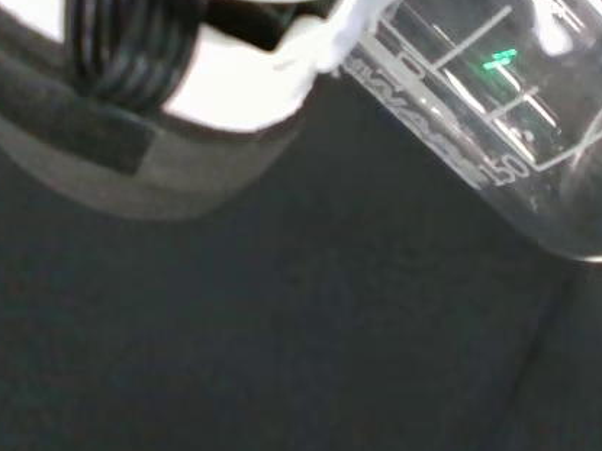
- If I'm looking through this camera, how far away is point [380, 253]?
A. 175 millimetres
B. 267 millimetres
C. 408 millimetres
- B
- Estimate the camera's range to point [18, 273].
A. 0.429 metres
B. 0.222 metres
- B
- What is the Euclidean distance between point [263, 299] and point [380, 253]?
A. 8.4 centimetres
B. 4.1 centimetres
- B
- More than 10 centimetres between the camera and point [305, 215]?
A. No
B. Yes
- B
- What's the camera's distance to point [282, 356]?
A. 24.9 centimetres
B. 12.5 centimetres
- A
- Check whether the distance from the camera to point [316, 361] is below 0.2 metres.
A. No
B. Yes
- A
